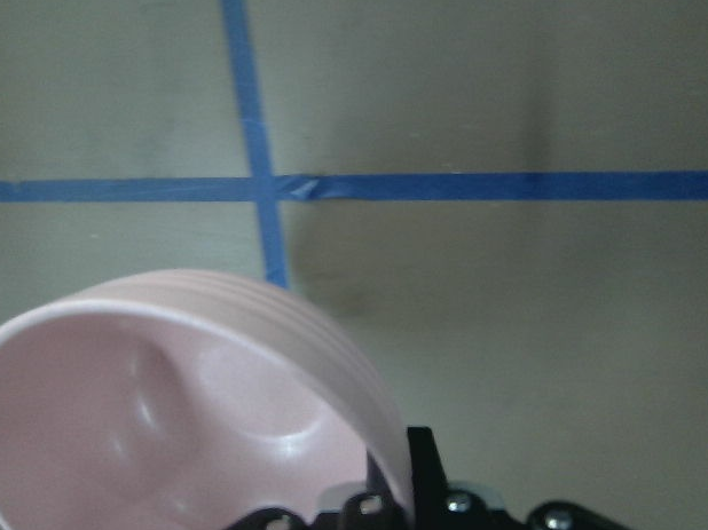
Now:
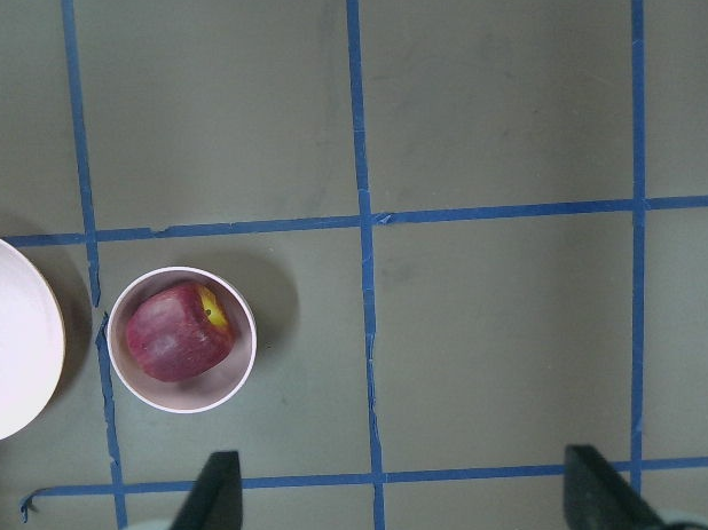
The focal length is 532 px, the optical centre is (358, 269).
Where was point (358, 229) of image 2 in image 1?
[253, 204]
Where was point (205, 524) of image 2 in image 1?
on the gripper
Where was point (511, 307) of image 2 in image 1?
[582, 396]
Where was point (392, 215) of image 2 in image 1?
[319, 182]
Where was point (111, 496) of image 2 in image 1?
out of view
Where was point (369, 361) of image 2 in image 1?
hidden
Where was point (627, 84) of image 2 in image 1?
out of view
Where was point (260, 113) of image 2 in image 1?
out of view
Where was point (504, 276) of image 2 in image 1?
[574, 333]
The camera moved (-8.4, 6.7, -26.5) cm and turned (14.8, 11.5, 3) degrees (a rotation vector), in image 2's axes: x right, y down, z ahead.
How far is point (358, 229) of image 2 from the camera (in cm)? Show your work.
Match in image 1: (253, 204)
Lens distortion: small
With the camera's turn undone = (253, 204) rotated by (-14.8, -11.5, -3) degrees = (135, 352)
Disparity in x = 135 - 358 = -223 px
Pixels from centre = 135 - 358 = -223 px
Depth = (focal length * move right - pixels from centre * move ahead) / disparity = (532 * (-8.4) - (-223) * (-26.5)) / (-223) = (-4468.8 - 5909.5) / (-223) = -10378.3 / (-223) = 46.5 cm
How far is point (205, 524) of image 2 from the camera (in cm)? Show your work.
Match in image 1: it moves with the camera, so can't triangulate
Depth by eye ≈ 11.3 cm
